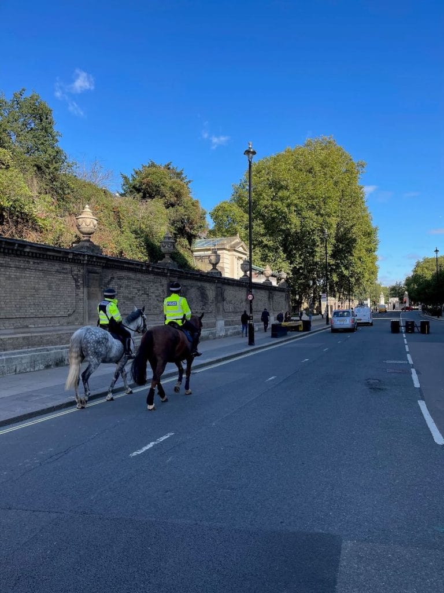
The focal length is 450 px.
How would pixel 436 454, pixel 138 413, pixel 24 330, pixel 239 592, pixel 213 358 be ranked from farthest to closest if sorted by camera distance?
1. pixel 213 358
2. pixel 24 330
3. pixel 138 413
4. pixel 436 454
5. pixel 239 592

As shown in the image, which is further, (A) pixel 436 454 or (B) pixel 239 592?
(A) pixel 436 454

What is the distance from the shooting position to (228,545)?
3541 millimetres

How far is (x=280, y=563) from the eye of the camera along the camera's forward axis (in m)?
3.29

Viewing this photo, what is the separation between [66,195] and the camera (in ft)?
98.8

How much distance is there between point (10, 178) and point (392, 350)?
18.7m

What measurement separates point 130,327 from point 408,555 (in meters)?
7.92

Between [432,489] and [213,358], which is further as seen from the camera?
[213,358]

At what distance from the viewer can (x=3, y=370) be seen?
1216 centimetres

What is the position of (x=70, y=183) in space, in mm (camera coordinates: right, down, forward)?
(-10125, -7531, 29938)

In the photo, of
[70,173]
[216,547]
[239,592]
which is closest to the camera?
[239,592]

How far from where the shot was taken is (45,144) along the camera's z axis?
3030 cm

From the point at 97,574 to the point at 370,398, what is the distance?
7.30 m

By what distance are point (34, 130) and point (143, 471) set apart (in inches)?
1218

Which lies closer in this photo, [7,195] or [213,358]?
[213,358]

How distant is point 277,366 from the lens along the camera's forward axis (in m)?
14.7

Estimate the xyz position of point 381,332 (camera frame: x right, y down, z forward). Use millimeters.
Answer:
(11791, 2632, 33094)

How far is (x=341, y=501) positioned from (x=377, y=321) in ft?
174

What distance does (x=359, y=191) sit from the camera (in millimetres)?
54250

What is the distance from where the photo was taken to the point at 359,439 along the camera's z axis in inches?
253

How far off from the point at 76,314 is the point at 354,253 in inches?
1555

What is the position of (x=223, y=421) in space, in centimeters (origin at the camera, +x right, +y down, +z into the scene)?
(2, 211, 756)

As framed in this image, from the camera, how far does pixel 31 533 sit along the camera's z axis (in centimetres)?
381
